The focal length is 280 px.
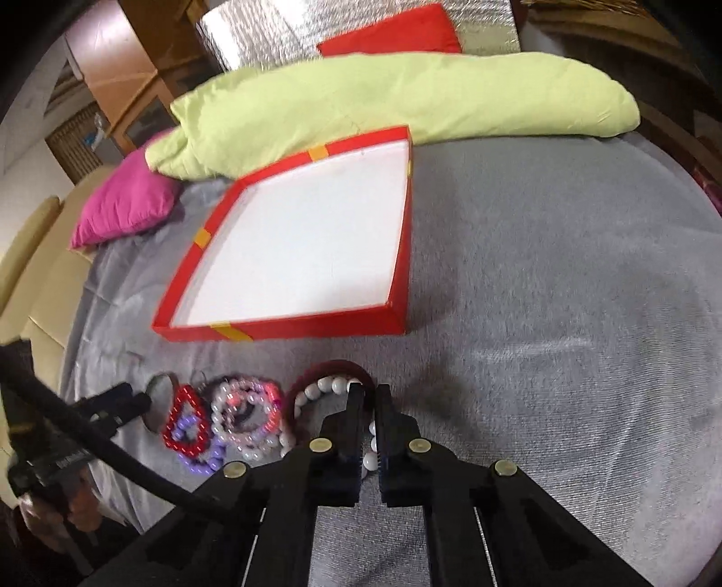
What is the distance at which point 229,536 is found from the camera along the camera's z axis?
0.148 feet

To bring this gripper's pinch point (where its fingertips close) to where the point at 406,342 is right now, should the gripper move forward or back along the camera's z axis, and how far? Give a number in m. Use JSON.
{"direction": "forward", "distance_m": 0.029}

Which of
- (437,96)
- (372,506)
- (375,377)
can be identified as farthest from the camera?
(437,96)

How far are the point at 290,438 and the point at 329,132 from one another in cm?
36.6

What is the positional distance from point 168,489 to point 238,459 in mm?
132

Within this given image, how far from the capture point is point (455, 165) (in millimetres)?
247

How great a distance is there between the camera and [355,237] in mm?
218

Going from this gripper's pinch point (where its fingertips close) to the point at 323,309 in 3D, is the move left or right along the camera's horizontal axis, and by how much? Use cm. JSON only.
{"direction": "left", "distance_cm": 3.0}

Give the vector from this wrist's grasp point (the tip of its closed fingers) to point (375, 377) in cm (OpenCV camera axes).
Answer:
(0.4, -0.4, 2.4)

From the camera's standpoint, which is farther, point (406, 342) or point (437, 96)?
point (437, 96)

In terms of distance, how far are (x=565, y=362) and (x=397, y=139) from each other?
0.30 meters

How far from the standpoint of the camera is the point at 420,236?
202 millimetres

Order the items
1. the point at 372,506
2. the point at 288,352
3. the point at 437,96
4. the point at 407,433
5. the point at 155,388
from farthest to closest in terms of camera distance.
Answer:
the point at 437,96 → the point at 155,388 → the point at 288,352 → the point at 372,506 → the point at 407,433

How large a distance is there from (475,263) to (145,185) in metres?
0.66

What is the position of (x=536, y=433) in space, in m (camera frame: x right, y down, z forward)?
(0.084, 0.056, 0.109)

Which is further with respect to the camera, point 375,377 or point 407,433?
point 375,377

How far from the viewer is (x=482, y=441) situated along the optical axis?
11.7cm

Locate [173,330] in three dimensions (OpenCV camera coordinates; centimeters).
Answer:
(-18.1, 1.1, 21.6)

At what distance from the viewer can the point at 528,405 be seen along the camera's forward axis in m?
0.12

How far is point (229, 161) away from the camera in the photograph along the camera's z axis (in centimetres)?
36.0

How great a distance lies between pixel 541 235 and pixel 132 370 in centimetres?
44.8

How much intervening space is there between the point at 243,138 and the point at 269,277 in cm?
28.1

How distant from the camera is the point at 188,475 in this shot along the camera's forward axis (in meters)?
0.16

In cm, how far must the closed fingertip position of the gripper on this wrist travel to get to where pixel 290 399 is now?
5.5

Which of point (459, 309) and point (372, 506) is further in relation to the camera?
point (459, 309)

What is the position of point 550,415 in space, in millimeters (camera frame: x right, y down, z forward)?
(93, 48, 110)

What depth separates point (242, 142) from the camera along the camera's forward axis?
1.101 ft
